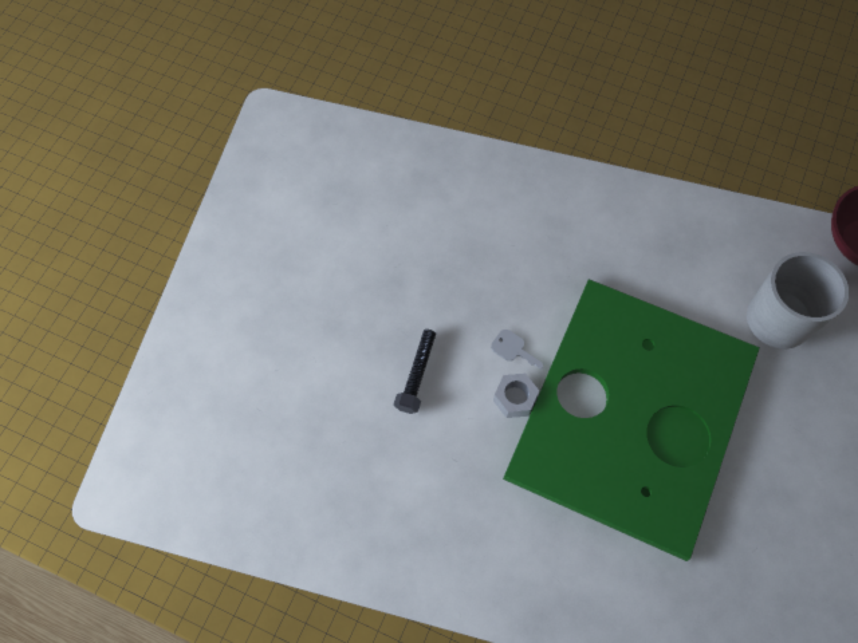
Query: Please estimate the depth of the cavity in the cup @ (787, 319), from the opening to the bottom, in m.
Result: 0.06
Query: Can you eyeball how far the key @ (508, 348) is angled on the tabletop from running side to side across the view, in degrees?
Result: 36
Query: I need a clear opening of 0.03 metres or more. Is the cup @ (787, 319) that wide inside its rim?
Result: yes
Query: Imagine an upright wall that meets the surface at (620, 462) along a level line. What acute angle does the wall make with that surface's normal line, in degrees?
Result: 0
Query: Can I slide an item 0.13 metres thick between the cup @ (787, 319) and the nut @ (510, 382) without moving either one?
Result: yes
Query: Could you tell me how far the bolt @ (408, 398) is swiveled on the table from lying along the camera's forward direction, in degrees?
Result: 15
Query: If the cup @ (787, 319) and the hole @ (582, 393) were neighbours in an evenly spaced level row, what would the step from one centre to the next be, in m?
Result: 0.19
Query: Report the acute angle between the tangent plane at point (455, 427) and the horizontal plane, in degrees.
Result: 0
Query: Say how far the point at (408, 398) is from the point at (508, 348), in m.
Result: 0.10
